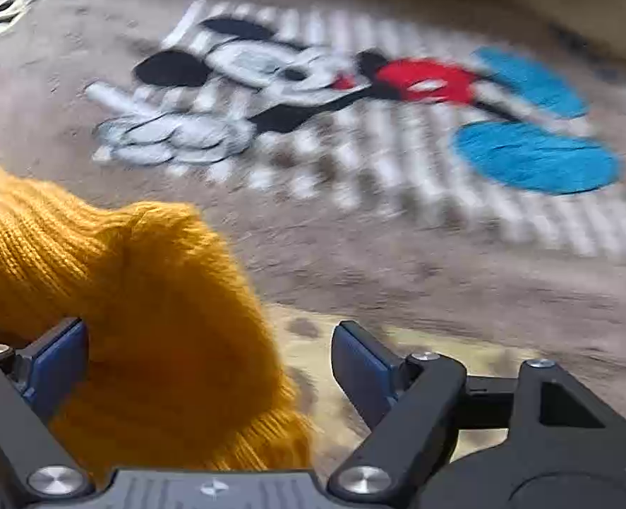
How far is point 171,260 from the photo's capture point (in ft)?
0.42

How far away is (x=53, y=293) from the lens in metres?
0.13

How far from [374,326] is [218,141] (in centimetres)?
15.1

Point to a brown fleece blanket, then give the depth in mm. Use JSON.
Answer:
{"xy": [359, 250], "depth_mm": 251}

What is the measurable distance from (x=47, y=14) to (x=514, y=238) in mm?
468

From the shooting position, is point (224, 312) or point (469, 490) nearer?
point (469, 490)

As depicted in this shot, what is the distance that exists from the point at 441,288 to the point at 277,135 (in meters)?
0.14

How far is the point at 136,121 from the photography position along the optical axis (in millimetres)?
309

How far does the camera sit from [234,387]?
0.14m

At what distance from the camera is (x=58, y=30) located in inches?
16.02

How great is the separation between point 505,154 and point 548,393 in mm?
264

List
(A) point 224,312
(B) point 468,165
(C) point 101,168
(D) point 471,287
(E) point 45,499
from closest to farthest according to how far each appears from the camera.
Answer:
(E) point 45,499 → (A) point 224,312 → (D) point 471,287 → (C) point 101,168 → (B) point 468,165

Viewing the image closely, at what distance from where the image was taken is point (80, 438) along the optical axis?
0.14m

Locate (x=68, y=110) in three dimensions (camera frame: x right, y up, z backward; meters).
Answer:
(-0.161, 0.095, -0.313)

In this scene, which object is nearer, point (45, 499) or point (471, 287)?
point (45, 499)

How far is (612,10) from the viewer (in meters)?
0.53

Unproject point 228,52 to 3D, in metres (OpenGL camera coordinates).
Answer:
(-0.063, 0.157, -0.385)

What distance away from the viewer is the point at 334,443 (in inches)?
7.06
